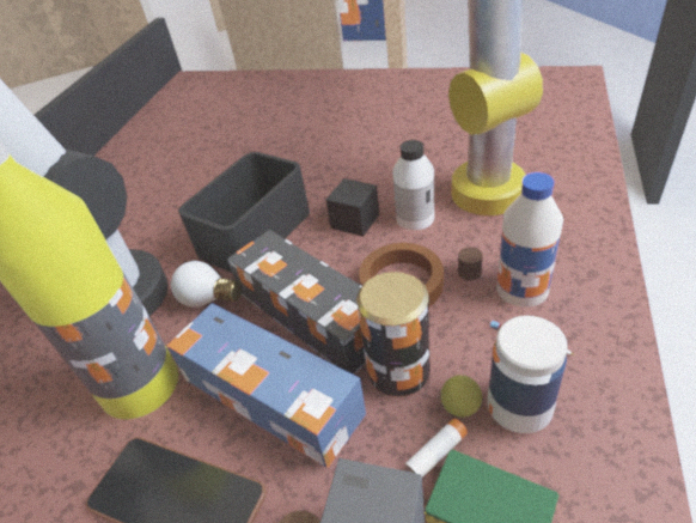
Prompt: Who's closer to the camera, the bulb @ <202, 285> or the battery @ <437, 448>? Tell me briefly.
Response: The battery is nearer the lens.

Prompt: The bottle @ <67, 281> and the bin @ <238, 199>: which one is nearer to the camera? Tell me briefly.
Response: The nearer one is the bottle.

Prompt: Please tell me whether pixel <297, 334> or pixel <461, 158> is farther from the camera. Tell me briefly.
Response: Farther: pixel <461, 158>

Prompt: So how far away from us is pixel <582, 139> in this picture? No need to be exact. Tell me briefly.
Response: Estimated at 85 cm.

Prompt: depth from camera for pixel <288, 279>
No need to be exact. Tell me briefly.
Response: The depth is 61 cm.

Prompt: In the actual world, the bottle @ <67, 281> is how far from the bin @ <238, 199>? No need to be exact. Tell me briefly.
Response: Somewhere around 37 cm.

Prompt: Camera-to-pixel <197, 290> range? No need to be exact. Tell me briefly.
Response: Depth: 65 cm.

